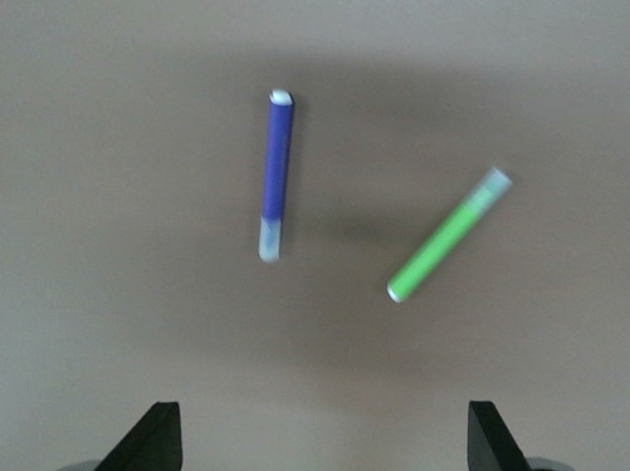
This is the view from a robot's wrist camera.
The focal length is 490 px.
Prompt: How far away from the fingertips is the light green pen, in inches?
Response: Estimated at 9.0 inches.

